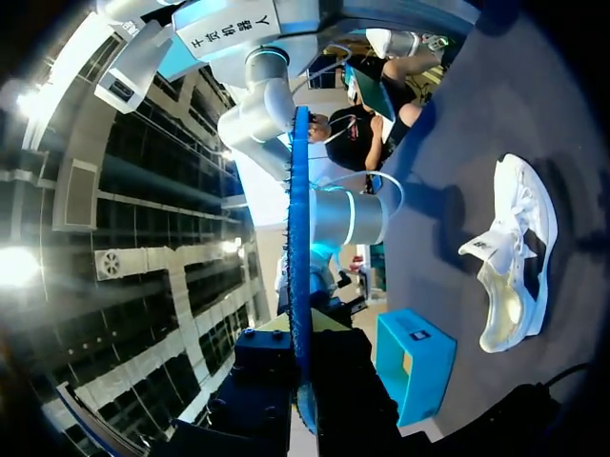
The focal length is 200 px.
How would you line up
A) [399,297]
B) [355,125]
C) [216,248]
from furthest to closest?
[216,248] → [355,125] → [399,297]

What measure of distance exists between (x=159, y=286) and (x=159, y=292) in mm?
153

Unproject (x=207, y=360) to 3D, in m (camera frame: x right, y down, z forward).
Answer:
(-2.738, 3.646, 4.467)

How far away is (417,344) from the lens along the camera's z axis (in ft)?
1.370

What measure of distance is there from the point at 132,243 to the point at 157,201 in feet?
3.774

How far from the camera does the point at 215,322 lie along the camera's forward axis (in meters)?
5.242

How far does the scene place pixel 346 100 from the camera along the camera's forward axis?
2.125 meters

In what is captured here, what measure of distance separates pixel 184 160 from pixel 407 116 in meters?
5.362

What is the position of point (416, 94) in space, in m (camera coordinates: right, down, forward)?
(0.826, -1.005, 1.026)

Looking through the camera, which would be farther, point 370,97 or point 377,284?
point 377,284

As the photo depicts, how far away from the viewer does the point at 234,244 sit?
261.70 inches

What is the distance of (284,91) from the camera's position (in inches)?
14.81

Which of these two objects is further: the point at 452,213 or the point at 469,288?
the point at 452,213

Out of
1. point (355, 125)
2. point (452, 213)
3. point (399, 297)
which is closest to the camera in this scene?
point (452, 213)

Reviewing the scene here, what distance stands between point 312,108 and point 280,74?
208.6 cm

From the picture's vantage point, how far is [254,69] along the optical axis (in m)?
0.386

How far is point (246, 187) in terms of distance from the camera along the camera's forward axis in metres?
1.971

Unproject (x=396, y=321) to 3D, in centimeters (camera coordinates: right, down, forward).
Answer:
(33.2, 31.0, 60.8)

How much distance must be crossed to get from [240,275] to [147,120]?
5827 millimetres

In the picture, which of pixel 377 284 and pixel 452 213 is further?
pixel 377 284

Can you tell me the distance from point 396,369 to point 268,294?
2.129 m

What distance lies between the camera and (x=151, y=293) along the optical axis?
3.324 m

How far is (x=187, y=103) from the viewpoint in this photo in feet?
13.571
